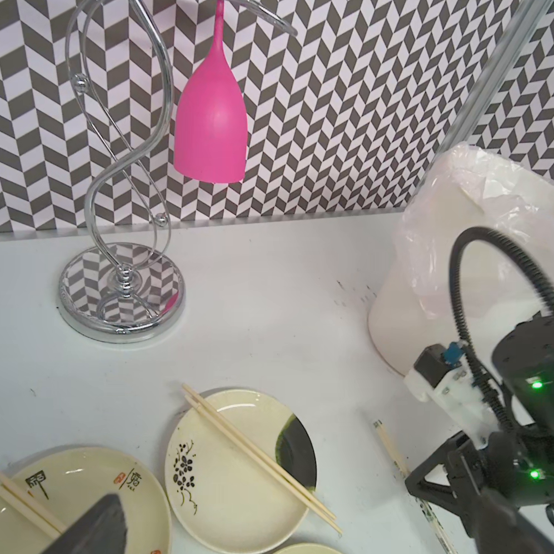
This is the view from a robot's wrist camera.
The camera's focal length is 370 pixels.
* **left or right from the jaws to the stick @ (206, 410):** left
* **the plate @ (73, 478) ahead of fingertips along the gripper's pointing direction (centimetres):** 16.6
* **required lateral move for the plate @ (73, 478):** left
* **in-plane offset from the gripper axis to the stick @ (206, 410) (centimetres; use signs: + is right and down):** (-8.1, 19.9)
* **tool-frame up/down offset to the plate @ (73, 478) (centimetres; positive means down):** 20.1
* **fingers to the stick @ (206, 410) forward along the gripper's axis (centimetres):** 24.3
